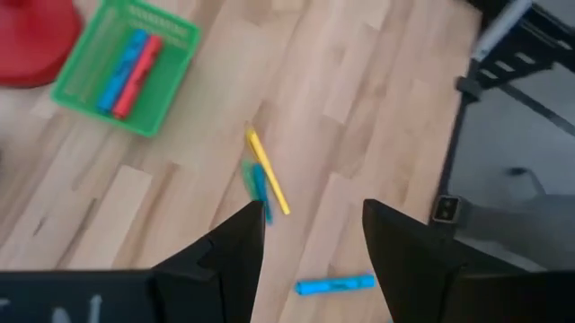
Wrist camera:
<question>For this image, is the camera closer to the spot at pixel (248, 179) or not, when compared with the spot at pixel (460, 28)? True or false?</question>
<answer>True</answer>
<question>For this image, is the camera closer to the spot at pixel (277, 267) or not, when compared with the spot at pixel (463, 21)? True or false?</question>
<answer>True</answer>
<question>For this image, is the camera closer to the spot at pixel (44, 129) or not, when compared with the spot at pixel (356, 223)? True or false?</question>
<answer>True</answer>
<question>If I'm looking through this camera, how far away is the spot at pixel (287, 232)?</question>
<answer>Around 16.7 inches</answer>
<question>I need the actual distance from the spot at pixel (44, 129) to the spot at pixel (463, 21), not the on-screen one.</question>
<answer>Around 28.5 inches</answer>
